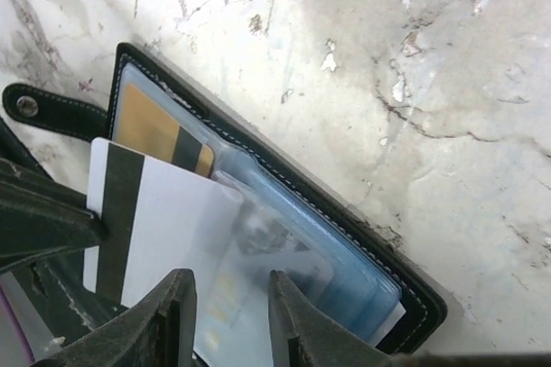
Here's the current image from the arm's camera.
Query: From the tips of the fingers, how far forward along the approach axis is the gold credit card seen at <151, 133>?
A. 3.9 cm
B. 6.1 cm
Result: B
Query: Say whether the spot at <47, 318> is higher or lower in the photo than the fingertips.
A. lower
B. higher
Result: A
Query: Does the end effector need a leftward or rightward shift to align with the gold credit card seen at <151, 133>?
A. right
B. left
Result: B
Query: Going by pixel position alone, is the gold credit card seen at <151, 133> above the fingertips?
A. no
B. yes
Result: B
